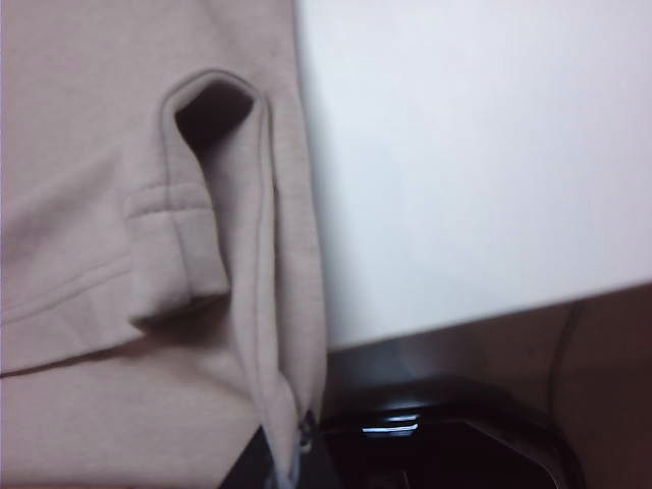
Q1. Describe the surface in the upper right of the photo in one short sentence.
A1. It is a plain, smooth white surface with a straight lower edge.

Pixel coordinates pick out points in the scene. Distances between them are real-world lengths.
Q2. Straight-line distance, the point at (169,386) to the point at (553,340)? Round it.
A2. Approximately 0.78 m

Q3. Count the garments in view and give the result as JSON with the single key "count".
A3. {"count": 1}

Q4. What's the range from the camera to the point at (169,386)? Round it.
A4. Approximately 0.15 m

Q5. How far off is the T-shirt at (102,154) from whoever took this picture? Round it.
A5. Approximately 0.17 m

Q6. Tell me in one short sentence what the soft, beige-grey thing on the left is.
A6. It is a piece of fabric clothing, which looks like a T-shirt.

